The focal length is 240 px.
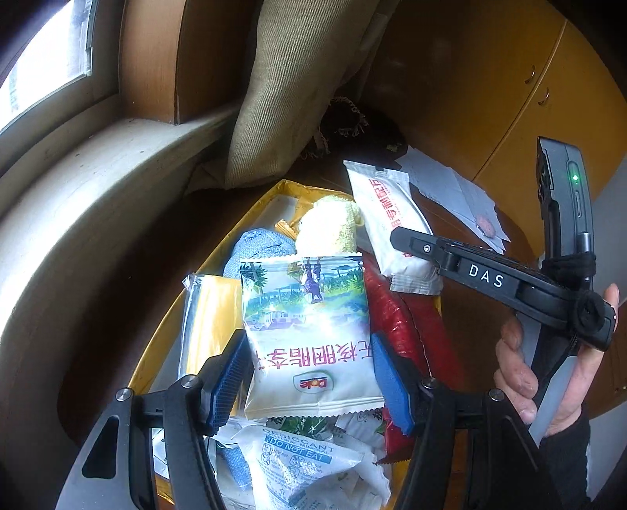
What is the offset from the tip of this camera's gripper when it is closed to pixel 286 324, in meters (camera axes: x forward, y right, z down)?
(-0.019, -0.011, -0.009)

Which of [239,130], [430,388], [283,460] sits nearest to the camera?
[430,388]

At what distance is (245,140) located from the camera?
0.207 meters

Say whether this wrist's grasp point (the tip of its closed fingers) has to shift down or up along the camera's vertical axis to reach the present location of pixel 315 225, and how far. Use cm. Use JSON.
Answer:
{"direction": "up", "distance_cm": 6.8}

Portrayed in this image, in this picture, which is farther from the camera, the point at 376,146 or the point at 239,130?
the point at 376,146

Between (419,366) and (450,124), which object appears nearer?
(419,366)

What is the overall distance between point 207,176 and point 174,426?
26.7 centimetres

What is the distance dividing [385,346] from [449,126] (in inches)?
25.53

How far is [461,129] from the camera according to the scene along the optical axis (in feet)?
1.522

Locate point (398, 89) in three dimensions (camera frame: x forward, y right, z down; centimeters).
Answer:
(45.2, 22.5, -45.8)

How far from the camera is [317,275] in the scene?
118 mm

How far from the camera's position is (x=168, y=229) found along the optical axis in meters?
0.220

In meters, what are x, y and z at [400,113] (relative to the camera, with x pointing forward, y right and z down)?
(0.503, 0.237, -0.410)

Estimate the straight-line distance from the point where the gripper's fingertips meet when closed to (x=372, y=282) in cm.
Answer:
6.6

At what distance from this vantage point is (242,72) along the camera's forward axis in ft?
0.617

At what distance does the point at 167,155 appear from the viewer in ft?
0.513

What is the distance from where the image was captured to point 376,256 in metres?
0.199

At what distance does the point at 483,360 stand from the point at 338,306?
260mm

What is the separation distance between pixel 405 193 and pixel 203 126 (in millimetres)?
202

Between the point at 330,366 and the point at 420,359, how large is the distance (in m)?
0.058

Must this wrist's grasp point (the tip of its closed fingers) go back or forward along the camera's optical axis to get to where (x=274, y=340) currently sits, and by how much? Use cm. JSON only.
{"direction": "back", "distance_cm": 2.2}

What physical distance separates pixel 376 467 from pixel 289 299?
0.133 metres

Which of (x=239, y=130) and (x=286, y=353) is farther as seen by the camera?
(x=239, y=130)

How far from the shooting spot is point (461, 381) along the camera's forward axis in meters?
0.123

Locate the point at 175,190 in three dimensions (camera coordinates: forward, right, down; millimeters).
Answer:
(231, -151, -90)

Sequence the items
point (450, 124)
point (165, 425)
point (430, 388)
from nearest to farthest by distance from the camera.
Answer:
point (165, 425)
point (430, 388)
point (450, 124)

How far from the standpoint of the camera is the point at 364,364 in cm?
10.7
